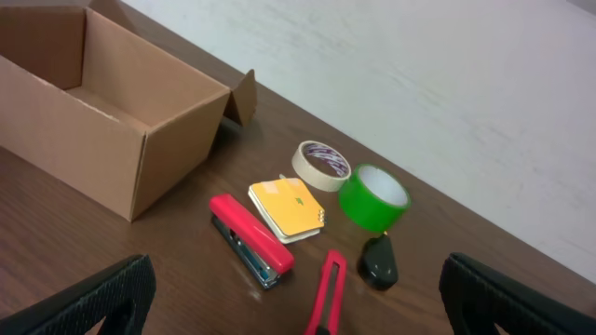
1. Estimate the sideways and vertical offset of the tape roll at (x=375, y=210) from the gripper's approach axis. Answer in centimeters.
10.2cm to the right; 14.3cm down
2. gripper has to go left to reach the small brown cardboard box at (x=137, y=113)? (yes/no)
Yes
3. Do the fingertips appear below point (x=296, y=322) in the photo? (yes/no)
No
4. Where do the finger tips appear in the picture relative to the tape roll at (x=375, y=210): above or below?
Below
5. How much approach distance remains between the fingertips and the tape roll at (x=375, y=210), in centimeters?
26.0cm
